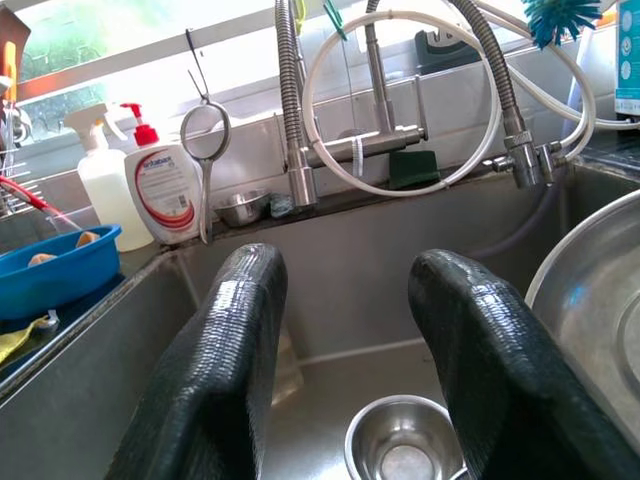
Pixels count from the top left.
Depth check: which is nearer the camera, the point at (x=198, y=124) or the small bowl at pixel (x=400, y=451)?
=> the small bowl at pixel (x=400, y=451)
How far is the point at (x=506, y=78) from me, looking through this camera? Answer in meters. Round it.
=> 0.35m
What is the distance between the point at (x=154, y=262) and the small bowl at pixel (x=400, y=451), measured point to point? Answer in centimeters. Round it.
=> 36cm
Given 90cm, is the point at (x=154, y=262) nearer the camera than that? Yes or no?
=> yes
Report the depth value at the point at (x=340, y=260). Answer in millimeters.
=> 528mm
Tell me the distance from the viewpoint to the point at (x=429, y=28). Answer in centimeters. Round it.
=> 53cm
